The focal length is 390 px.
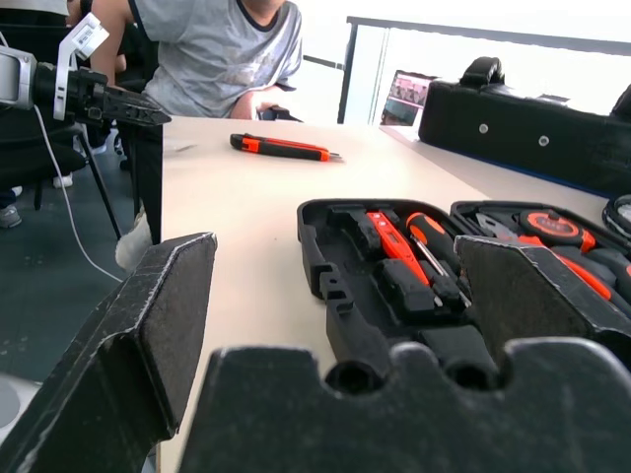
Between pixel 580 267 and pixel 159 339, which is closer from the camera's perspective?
pixel 159 339

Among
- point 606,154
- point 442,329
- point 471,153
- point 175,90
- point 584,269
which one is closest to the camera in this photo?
point 442,329

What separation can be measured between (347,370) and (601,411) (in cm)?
2.9

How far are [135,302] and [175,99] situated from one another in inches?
46.90

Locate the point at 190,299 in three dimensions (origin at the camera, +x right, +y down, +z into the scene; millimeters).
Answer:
(-24, 13, 79)

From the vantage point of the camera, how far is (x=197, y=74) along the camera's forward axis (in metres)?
1.063

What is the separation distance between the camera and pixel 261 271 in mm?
288

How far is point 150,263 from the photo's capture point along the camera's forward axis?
0.073 metres

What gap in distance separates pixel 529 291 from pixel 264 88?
1181 millimetres

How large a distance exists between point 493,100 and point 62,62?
547 mm

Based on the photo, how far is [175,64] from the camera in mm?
1065

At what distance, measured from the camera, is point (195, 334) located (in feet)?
0.266

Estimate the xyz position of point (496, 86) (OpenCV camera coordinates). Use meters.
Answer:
(0.289, -0.230, 0.602)

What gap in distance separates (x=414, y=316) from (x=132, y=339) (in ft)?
0.668

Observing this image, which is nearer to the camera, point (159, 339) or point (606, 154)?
point (159, 339)

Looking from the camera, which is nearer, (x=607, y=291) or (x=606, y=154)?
(x=607, y=291)

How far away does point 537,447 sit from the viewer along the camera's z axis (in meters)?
0.040

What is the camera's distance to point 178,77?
1.079 m

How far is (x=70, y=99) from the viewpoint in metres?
0.417

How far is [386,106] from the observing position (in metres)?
1.062

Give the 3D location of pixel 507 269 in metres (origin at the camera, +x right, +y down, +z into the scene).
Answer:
(0.040, 0.007, 0.079)

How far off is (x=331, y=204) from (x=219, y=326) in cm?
15.7

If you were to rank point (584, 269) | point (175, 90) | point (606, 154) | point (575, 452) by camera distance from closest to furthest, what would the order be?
point (575, 452)
point (584, 269)
point (606, 154)
point (175, 90)
